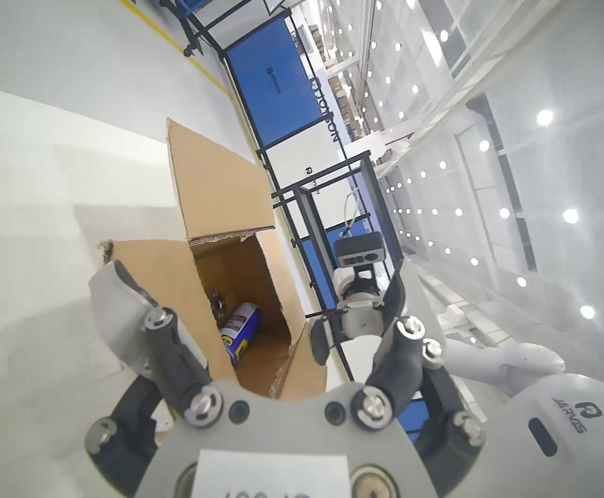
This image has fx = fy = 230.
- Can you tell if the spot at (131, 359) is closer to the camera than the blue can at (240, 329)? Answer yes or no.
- yes
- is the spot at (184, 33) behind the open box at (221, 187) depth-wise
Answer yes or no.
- yes
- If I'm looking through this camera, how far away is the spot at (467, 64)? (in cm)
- 334.1 centimeters
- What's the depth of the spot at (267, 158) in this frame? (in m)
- 3.243 meters
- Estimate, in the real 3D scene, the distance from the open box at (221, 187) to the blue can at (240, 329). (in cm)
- 29.2 centimeters
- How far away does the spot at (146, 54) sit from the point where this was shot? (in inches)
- 61.4 inches
